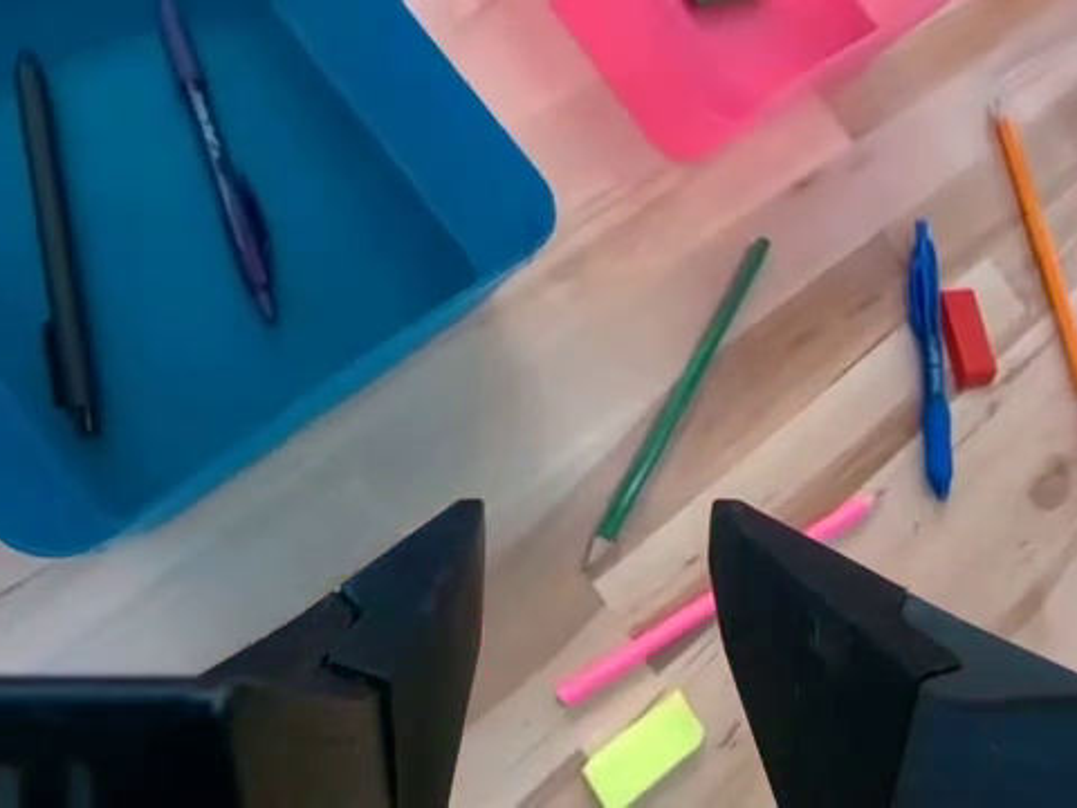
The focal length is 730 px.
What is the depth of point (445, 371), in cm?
28.9
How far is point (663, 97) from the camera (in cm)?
32.0
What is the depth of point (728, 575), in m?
0.10
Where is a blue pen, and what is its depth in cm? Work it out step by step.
Position in the image: (925, 277)
Edge pixels: (919, 223), (939, 498)
Span in pixels = sqrt((939 - 919)^2 + (498 - 223)^2) = 276 px
Physical span: about 14.0 cm
Depth = focal length * physical span / span in pixels = 730 * 14.0 / 276 = 37.0 cm
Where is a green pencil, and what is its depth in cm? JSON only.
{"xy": [685, 389], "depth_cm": 31.4}
